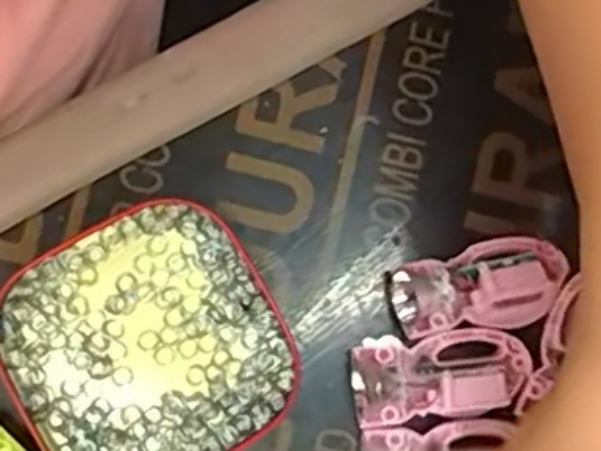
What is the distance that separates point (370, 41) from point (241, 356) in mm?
138

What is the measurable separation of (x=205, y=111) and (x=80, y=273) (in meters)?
0.081

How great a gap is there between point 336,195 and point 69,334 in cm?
11.7

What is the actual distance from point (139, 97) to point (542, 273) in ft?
0.556

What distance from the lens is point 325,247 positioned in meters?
0.354

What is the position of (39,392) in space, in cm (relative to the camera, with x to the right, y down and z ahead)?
(-9.9, 6.3, 33.7)

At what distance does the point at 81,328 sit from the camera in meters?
0.342

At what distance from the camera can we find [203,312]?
34.7cm

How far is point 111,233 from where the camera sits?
1.144 feet

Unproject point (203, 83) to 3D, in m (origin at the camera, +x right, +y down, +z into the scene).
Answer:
(-0.038, -0.056, 0.354)

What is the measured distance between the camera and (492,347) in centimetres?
33.7

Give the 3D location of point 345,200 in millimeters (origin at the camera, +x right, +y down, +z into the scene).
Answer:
(18, -10, 356)

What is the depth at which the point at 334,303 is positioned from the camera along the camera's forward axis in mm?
351

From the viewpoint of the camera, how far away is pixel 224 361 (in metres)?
0.344

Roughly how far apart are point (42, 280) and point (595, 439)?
21.6 centimetres

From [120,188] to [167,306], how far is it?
0.165 ft

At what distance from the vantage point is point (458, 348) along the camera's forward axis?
337mm

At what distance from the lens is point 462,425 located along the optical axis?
1.080 ft
